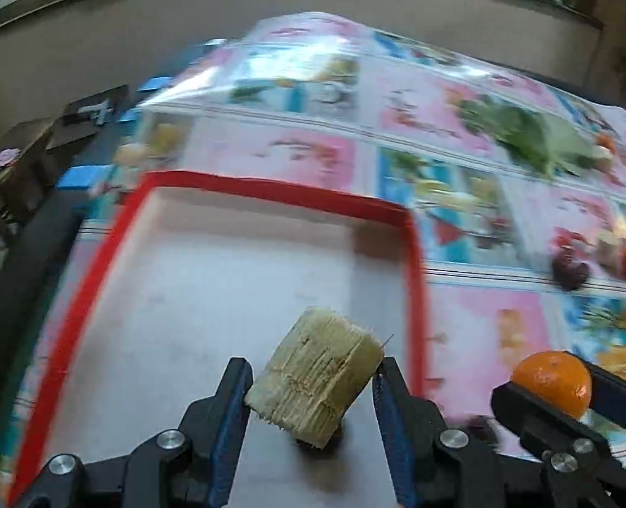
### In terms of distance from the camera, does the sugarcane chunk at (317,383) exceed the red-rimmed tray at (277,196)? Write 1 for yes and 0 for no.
0

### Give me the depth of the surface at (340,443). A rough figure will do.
18 centimetres

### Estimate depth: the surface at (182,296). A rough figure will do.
23 centimetres

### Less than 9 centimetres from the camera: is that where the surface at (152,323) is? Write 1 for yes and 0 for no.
0

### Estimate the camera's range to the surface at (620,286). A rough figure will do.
25 centimetres

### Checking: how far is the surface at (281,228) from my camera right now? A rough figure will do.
27 centimetres

